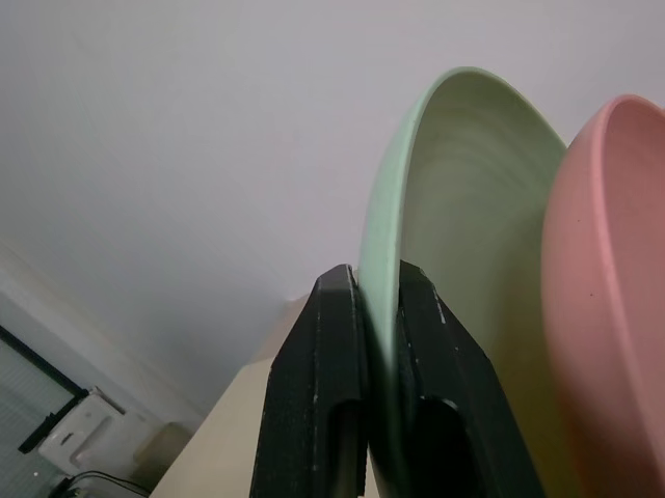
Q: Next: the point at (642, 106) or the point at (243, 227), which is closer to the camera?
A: point at (642, 106)
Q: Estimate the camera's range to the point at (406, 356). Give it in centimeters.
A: 6.4
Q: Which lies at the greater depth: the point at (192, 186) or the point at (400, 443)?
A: point at (192, 186)
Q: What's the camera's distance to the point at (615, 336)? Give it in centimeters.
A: 6.9
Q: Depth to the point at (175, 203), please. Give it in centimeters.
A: 88.2
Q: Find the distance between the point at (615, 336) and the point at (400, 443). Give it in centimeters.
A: 4.2
